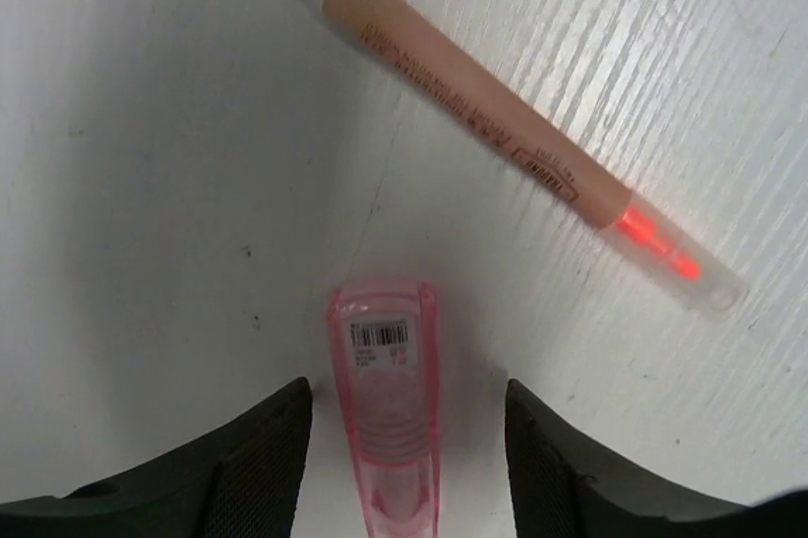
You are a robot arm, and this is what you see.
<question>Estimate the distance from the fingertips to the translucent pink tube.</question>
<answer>The distance from the fingertips to the translucent pink tube is 1.0 cm.</answer>
